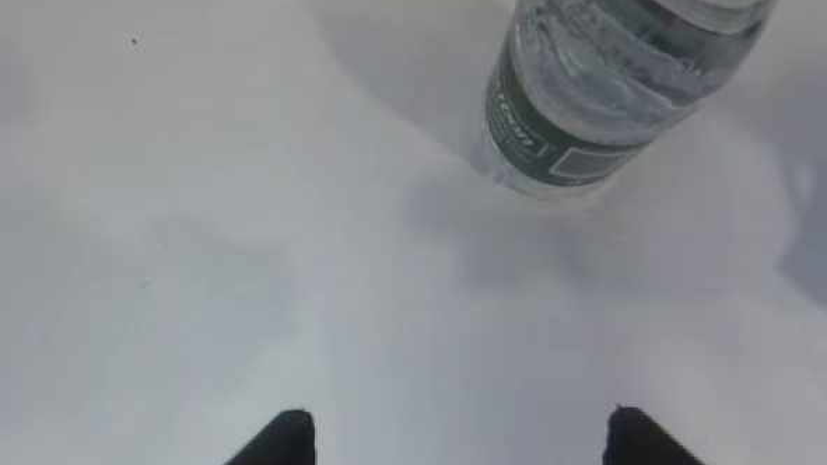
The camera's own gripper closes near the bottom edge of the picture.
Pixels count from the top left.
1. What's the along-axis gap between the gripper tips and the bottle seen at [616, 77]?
6.7 cm.
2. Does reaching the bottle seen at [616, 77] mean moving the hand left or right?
Right.
